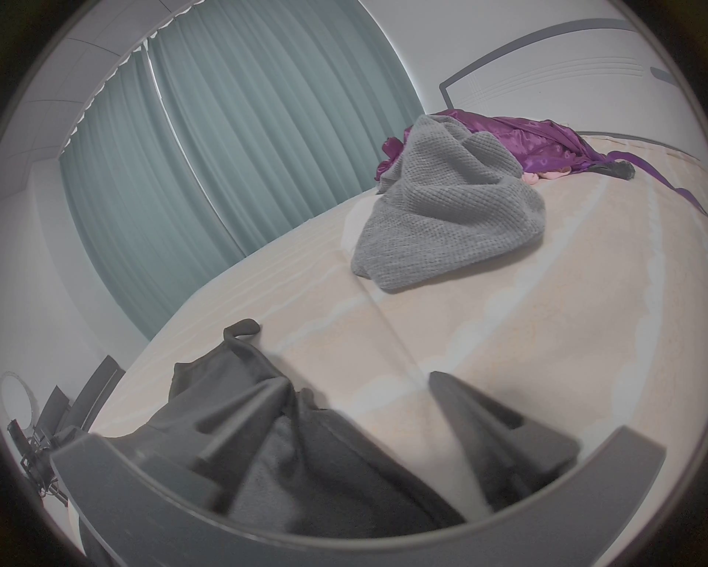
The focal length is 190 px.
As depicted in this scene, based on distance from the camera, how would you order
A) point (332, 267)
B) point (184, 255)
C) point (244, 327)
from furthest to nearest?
1. point (184, 255)
2. point (332, 267)
3. point (244, 327)

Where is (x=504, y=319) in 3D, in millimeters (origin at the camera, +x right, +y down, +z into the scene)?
(76, 18, 80)

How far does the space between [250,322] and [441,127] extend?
0.266m

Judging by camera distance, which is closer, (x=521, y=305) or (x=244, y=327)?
(x=521, y=305)

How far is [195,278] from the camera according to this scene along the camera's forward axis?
131.8cm

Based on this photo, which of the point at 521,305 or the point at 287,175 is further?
the point at 287,175

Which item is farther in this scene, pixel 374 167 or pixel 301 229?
pixel 374 167

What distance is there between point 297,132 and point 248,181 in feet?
1.526

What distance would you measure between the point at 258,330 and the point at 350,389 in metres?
0.143

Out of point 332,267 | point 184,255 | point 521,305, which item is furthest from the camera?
point 184,255

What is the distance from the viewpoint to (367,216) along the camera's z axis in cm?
23.4

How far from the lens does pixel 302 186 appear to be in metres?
1.219

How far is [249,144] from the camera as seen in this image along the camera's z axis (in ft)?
3.295

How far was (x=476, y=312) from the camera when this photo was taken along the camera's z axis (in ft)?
0.304

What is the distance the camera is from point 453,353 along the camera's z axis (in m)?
0.082

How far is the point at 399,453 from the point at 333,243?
307 mm

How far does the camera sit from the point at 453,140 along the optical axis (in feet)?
0.393

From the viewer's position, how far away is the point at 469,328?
0.087m

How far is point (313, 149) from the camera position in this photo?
3.676 feet

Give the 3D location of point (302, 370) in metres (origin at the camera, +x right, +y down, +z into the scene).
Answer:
(-0.033, 0.056, 0.115)

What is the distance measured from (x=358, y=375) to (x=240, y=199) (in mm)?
1476

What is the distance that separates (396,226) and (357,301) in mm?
71

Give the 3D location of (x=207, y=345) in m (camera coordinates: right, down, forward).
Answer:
(-0.202, 0.085, 0.217)
